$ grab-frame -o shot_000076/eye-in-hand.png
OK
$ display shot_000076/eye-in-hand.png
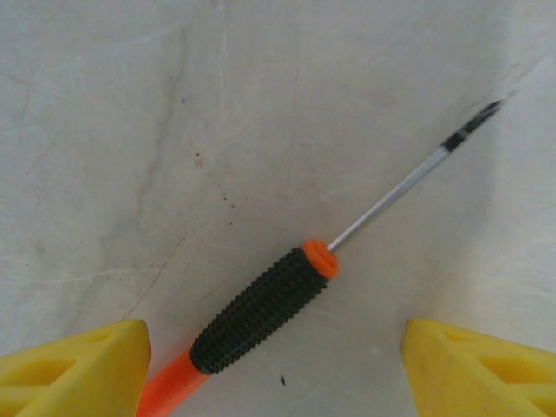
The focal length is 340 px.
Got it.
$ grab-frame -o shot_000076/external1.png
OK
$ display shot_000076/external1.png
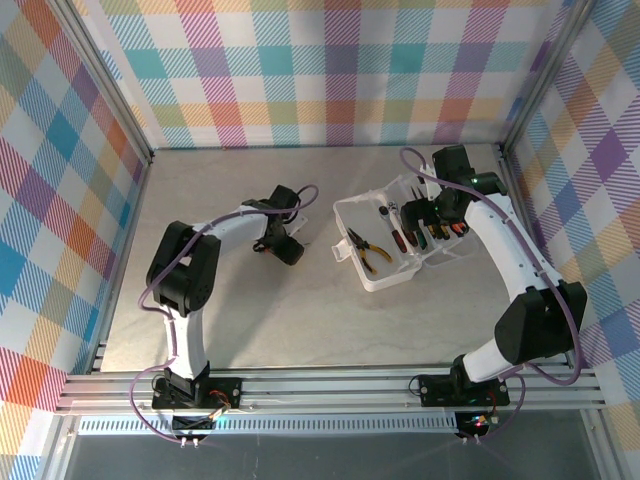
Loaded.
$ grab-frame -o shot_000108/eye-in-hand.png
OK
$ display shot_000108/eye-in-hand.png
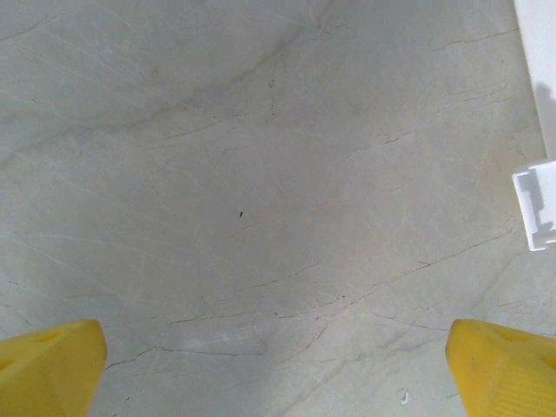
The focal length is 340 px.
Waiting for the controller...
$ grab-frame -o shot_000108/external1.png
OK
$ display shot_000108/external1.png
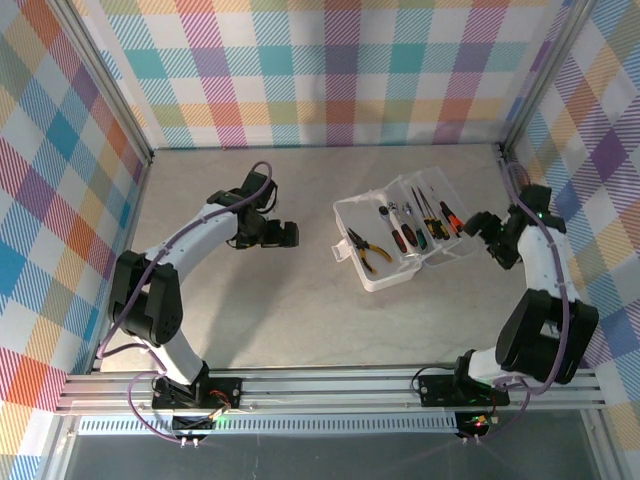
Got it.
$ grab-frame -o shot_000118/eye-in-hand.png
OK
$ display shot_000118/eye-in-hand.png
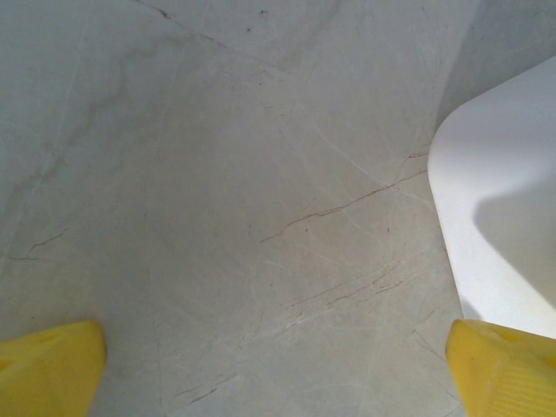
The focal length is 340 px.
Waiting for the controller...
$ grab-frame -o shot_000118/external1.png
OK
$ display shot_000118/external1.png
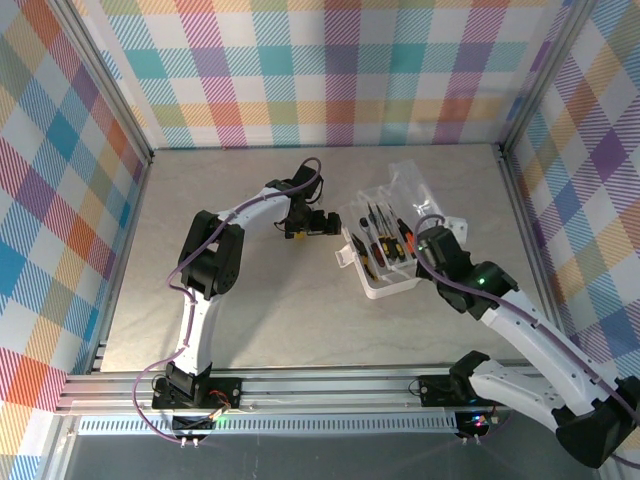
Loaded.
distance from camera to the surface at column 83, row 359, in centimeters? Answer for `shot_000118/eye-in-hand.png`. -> 8.4 centimetres
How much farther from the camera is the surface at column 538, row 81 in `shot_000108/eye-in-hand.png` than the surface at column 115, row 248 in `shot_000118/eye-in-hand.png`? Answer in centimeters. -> 10.1 centimetres
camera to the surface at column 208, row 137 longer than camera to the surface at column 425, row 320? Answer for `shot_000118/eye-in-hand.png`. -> no
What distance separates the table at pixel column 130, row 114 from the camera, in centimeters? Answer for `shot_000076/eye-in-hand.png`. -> 8.8 centimetres
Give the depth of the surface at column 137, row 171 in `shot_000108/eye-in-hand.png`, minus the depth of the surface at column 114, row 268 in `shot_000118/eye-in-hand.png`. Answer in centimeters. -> 7.7 centimetres
